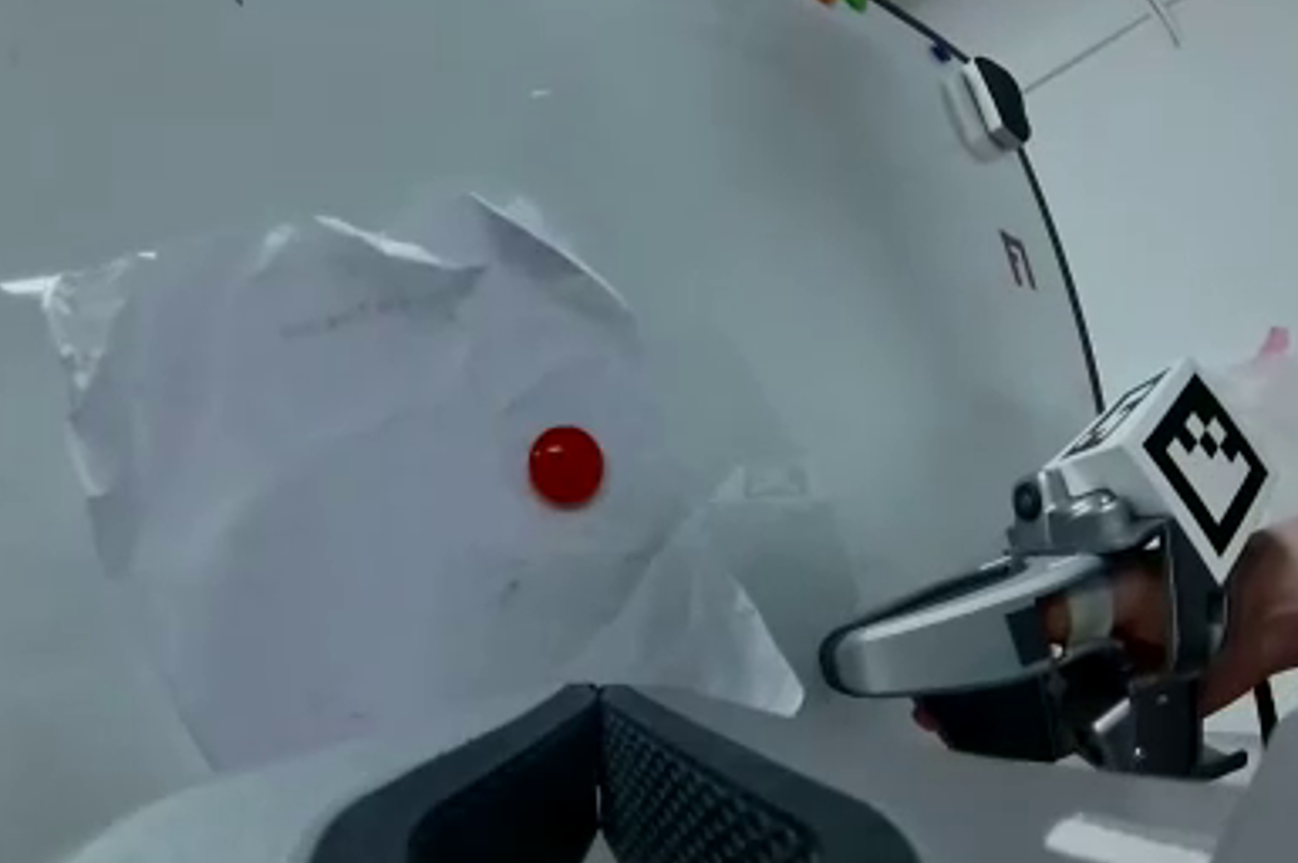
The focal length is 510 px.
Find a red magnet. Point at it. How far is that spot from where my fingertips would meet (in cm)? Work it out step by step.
Where the fingertips would meet: at (633, 674), depth ≈ 11.0 cm
Red magnet: at (568, 463), depth ≈ 20.1 cm
Forward = object depth − fingertip depth = 20.1 − 11.0 = 9.1 cm
Right of the fingertips ≈ -2.0 cm
Down from the fingertips ≈ -4.4 cm
Straight-line distance = √(forward² + right² + down²) = √(9.1² + (-2.0)² + (-4.4)²) = 10.3 cm
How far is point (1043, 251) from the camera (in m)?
0.436
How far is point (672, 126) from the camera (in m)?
0.262
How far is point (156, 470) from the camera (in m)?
0.141
